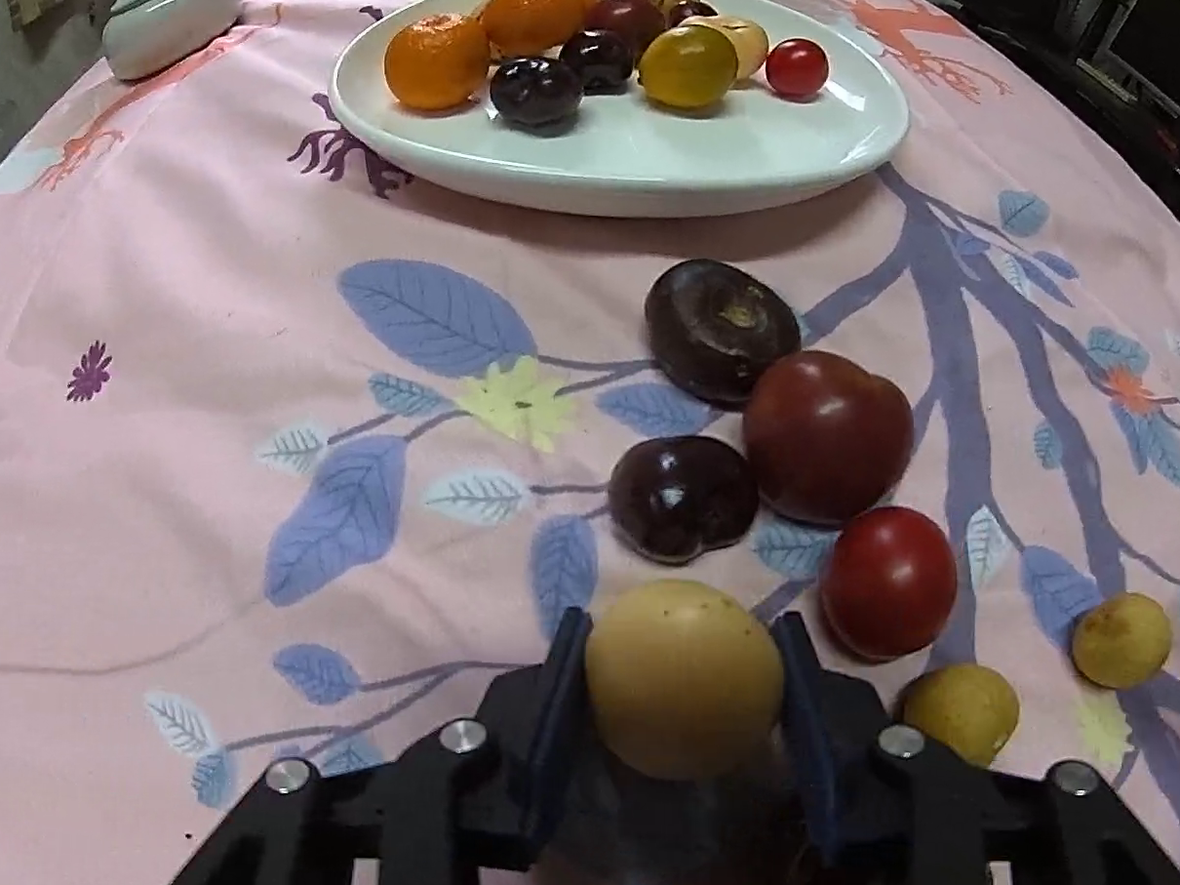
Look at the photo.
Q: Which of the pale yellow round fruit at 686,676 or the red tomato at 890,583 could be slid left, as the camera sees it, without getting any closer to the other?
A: the pale yellow round fruit
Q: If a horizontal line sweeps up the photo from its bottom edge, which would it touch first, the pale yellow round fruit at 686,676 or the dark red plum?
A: the pale yellow round fruit
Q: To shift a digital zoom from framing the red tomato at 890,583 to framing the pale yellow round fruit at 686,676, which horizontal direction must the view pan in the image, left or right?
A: left
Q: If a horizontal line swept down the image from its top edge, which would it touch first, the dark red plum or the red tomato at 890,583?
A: the dark red plum
